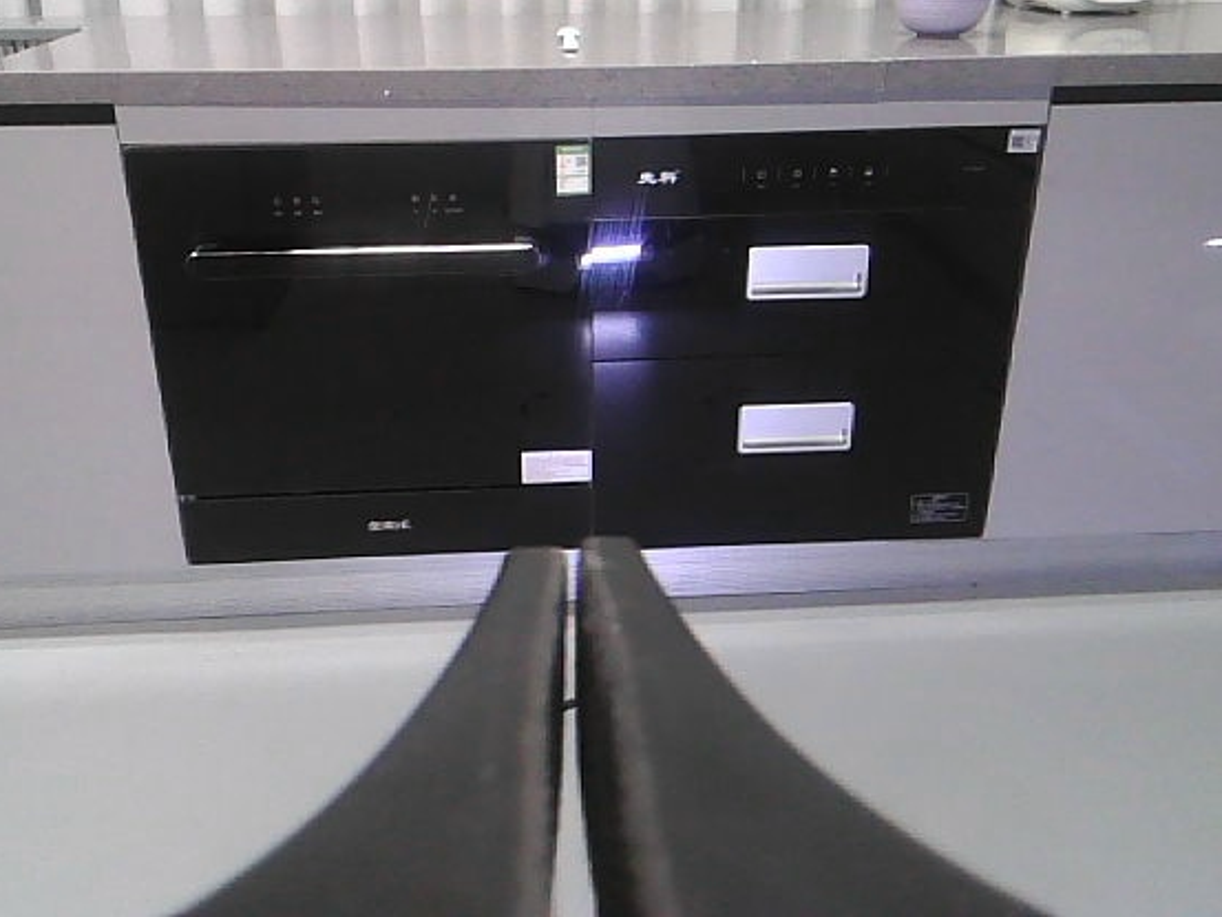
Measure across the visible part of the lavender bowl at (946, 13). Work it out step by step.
Physical size ≈ 11.2 cm
Edges: (898, 13), (984, 13)
Size in pixels = 984 - 898 = 86 px
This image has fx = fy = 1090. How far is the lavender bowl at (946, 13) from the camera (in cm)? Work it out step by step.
Depth = focal length * physical size / size in pixels = 1090 * 11.2 / 86 = 142.0 cm
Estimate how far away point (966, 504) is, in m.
1.631
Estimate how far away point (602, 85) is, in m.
1.352
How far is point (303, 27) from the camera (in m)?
1.730
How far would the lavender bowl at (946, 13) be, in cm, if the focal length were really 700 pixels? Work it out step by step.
Depth = focal length * physical size / size in pixels = 700 * 11.2 / 86 = 91.2 cm
